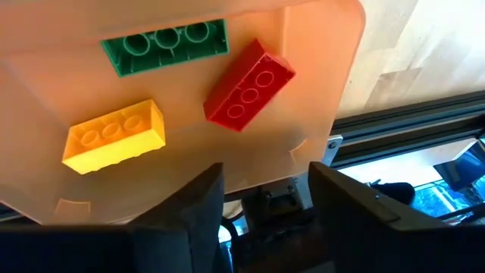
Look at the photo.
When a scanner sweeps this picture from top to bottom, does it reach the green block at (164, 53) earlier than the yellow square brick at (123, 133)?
yes
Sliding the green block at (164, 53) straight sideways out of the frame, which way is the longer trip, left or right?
right
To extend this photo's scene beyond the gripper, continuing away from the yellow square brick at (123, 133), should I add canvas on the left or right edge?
right
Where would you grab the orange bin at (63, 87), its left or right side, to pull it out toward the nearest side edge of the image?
left
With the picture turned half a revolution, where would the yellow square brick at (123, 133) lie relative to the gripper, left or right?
right
